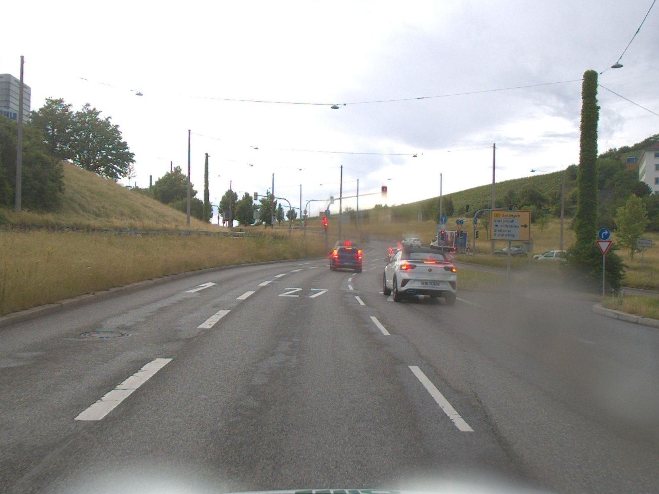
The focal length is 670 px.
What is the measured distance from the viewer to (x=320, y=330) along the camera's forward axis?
12025 millimetres

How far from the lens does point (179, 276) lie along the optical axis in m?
25.3

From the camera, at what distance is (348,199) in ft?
211

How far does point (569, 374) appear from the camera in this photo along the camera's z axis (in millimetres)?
8520

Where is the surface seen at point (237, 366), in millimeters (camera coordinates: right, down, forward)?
(-1178, 1452, 8439)

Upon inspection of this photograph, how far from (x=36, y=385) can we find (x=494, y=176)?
68.8m

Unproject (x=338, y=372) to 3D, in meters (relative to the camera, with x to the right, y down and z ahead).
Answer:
(0.10, 1.45, 8.04)

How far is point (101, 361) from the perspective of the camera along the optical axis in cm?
837

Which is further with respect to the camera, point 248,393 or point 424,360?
point 424,360

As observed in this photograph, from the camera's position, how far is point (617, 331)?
45.7 ft

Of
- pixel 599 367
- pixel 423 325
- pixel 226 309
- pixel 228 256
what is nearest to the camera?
pixel 599 367

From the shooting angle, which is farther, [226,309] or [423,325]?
[226,309]

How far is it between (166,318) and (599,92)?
105ft

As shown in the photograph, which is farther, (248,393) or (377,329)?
(377,329)

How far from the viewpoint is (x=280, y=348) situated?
9.90m

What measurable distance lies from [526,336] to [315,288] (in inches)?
492

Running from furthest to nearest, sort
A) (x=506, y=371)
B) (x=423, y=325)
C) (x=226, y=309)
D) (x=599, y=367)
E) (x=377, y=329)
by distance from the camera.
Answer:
1. (x=226, y=309)
2. (x=423, y=325)
3. (x=377, y=329)
4. (x=599, y=367)
5. (x=506, y=371)

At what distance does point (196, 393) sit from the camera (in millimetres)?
6821

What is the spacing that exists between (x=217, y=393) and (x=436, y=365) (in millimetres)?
3210

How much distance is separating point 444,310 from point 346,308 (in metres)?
2.83

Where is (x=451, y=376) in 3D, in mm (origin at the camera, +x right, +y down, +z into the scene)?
(1485, 1500, 8163)

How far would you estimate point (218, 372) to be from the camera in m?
7.91

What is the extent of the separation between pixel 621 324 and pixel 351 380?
33.8ft
